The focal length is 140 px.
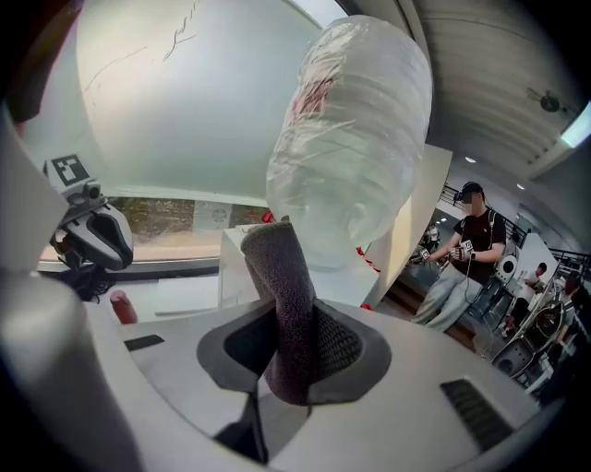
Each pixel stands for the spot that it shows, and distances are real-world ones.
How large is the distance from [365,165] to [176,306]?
0.739 meters

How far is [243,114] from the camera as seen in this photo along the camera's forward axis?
492mm

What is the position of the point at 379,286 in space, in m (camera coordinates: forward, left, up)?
(1.311, -0.874, -0.571)

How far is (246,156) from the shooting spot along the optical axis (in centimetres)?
60.5

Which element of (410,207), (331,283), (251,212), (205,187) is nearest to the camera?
(331,283)

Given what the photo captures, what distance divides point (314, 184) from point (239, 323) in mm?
149

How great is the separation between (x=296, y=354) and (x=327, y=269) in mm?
154

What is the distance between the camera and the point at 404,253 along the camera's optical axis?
1.148m

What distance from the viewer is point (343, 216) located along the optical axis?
0.160m

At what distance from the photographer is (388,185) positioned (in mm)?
130

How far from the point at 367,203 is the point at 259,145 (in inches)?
26.53

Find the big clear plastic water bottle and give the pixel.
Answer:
(355, 138)

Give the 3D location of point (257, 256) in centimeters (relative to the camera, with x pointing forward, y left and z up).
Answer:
(9.4, 2.8, -1.7)

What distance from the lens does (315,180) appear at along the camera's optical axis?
156mm

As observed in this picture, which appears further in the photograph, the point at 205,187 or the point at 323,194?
the point at 205,187

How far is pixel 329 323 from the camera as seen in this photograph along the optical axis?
0.246 ft

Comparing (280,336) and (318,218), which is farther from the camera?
(318,218)

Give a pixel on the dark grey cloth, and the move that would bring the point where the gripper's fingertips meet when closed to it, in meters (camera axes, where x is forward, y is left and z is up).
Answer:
[283,303], offset (-0.020, 0.002, 0.006)

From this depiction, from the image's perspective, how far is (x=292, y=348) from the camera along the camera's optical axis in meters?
0.083
